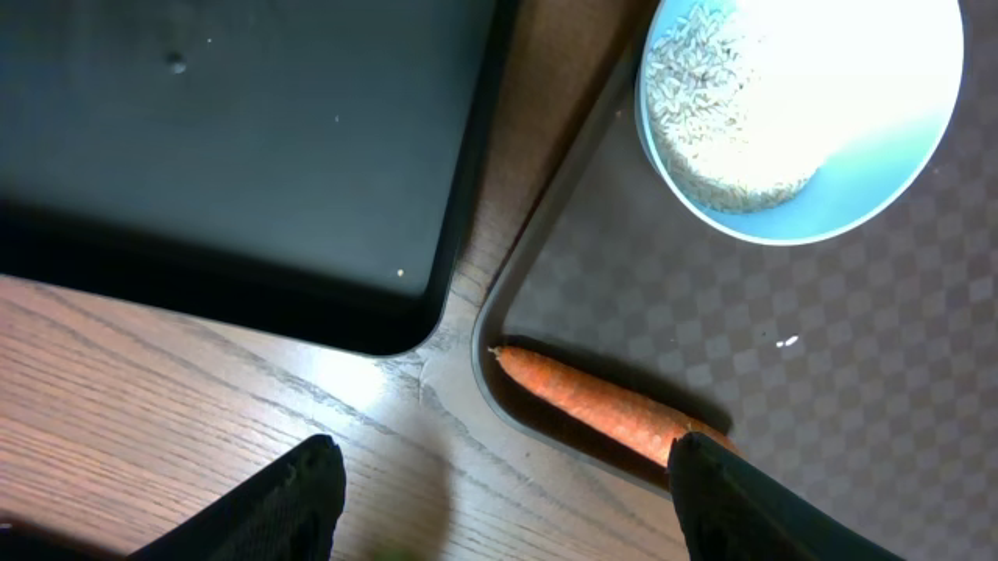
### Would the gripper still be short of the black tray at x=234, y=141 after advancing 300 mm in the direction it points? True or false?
false

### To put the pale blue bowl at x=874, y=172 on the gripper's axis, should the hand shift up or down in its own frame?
In gripper coordinates, the vertical direction toward the pale blue bowl at x=874, y=172 is up.

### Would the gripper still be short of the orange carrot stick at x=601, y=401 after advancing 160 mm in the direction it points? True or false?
false

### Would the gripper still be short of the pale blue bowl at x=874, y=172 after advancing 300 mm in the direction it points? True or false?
false

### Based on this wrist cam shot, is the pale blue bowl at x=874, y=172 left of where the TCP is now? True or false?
false

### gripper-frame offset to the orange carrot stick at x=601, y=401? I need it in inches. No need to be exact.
The gripper should go 2 in to the right, 3 in down and 5 in forward.

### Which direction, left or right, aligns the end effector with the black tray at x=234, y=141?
From what I can see, left.

